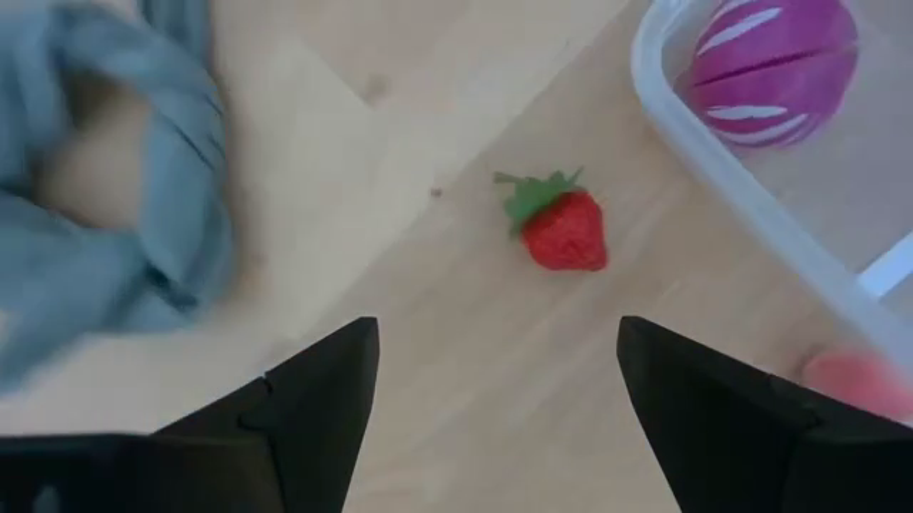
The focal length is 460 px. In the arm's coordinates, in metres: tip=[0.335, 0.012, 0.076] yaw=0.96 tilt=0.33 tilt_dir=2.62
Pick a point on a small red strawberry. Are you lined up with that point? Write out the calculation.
Small red strawberry: at (552, 208)
Going straight down, the gripper lands at: (491, 302)
Gap right in the picture ≈ 0.024 m
Gap up in the picture ≈ 0.037 m
Picture right, in the arm's axes = (cos(yaw), sin(yaw)) = (cos(0.96), sin(0.96)) = (0.574, 0.819)
Picture up, in the arm's axes = (-sin(yaw), cos(yaw)) = (-0.819, 0.574)
Move = gap right * picture right + gap up * picture up = 0.024 * (0.574, 0.819) + 0.037 * (-0.819, 0.574) = (-0.017, 0.041) m
Goal = tip + move = (0.335, 0.012) + (-0.017, 0.041) = (0.318, 0.053) m
Distance to move = sqrt((-0.017)^2 + 0.041^2) = 0.044 m
Lined up (within 0.02 m)? 0.044 >= 0.02, so no
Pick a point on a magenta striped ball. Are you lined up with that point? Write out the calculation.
Magenta striped ball: at (775, 52)
Going straight down, the gripper lands at: (491, 302)
Gap right in the picture ≈ 0.084 m
Gap up in the picture ≈ 0.081 m
Picture right, in the arm's axes = (cos(yaw), sin(yaw)) = (cos(0.96), sin(0.96)) = (0.574, 0.819)
Picture up, in the arm's axes = (-sin(yaw), cos(yaw)) = (-0.819, 0.574)
Move = gap right * picture right + gap up * picture up = 0.084 * (0.574, 0.819) + 0.081 * (-0.819, 0.574) = (-0.018, 0.115) m
Goal = tip + move = (0.335, 0.012) + (-0.018, 0.115) = (0.317, 0.127) m
Distance to move = sqrt((-0.018)^2 + 0.115^2) = 0.116 m
Lined up (within 0.02 m)? 0.116 >= 0.02, so no
